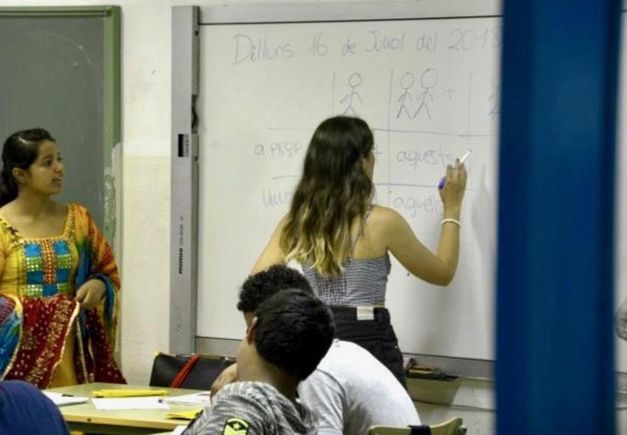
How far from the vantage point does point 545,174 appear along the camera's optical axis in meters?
1.11

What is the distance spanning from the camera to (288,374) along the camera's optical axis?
13.0 ft

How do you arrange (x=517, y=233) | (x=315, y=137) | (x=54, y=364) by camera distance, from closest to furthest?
(x=517, y=233), (x=315, y=137), (x=54, y=364)

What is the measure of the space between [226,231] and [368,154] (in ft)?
6.42

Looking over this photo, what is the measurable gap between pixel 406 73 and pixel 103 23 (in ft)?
4.90

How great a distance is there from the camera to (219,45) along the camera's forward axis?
790 cm

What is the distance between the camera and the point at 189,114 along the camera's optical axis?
7.95 metres

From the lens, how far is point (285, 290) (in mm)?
4195

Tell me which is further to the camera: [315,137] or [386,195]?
[386,195]

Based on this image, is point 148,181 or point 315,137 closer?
point 315,137

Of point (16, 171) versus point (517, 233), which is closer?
point (517, 233)

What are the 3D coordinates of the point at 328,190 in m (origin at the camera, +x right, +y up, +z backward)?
(0.04, 0.08, -6.03)

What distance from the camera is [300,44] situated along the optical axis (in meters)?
7.65

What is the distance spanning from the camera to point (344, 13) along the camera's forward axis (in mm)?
7503

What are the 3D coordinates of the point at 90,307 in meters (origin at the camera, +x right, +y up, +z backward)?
(-0.82, -0.33, -7.56)

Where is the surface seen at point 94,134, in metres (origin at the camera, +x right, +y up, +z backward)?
(-0.88, 0.33, -8.38)

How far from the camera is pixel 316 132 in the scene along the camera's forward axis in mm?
6163

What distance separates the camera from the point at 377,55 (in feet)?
24.4

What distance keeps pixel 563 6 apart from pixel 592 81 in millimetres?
44

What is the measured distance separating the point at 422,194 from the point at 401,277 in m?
0.32

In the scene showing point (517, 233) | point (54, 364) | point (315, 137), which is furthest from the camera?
point (54, 364)

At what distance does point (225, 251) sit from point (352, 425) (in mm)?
3253

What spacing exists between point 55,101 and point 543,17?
7485 mm
